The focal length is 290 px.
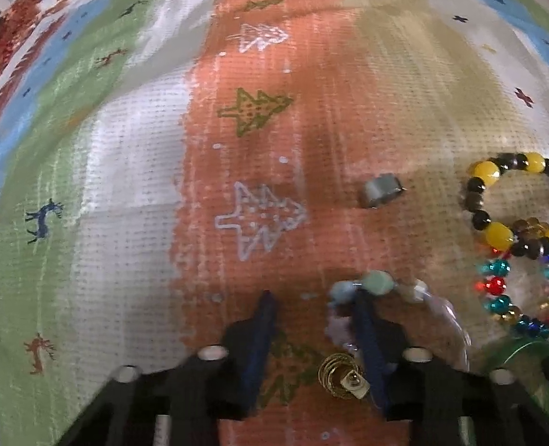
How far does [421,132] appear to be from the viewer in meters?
0.14

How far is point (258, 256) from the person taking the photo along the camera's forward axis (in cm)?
12.5

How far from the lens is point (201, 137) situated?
6.00 inches

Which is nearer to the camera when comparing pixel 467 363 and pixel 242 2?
pixel 467 363

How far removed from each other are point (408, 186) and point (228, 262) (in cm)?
9.1

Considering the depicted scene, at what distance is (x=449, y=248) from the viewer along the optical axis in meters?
0.12

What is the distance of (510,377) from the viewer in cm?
5.1

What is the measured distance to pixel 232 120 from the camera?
155 millimetres

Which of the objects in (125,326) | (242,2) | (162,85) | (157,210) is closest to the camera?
(125,326)

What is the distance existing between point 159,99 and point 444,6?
276 millimetres

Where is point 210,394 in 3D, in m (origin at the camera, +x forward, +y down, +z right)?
(0.063, 0.042, -0.017)

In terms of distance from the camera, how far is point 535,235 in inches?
3.99

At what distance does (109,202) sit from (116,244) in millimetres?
26

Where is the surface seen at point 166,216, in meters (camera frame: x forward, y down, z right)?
(0.136, -0.004, -0.053)

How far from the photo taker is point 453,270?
0.364ft

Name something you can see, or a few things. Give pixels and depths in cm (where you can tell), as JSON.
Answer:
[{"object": "silver ring", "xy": [381, 192]}, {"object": "yellow-and-dark bead bracelet", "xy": [486, 170]}, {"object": "coloured glass bead bracelet", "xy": [494, 284]}, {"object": "pale bead bracelet", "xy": [378, 283]}, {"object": "green bangle", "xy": [524, 347]}, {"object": "stone", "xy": [339, 373], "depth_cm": 10.3}]

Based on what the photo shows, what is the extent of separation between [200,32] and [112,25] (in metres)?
0.14

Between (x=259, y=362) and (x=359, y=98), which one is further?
(x=359, y=98)
